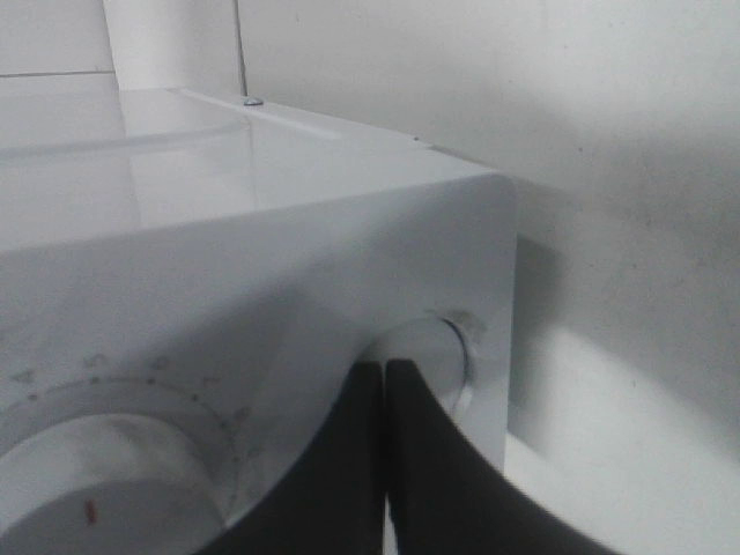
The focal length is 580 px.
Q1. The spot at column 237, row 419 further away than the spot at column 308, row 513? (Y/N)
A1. Y

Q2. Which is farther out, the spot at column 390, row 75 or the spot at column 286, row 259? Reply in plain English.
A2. Of the pair the spot at column 390, row 75 and the spot at column 286, row 259, the one farther out is the spot at column 390, row 75.

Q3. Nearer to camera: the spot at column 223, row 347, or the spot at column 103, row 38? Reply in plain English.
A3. When the spot at column 223, row 347 and the spot at column 103, row 38 are compared by distance to the camera, the closer is the spot at column 223, row 347.

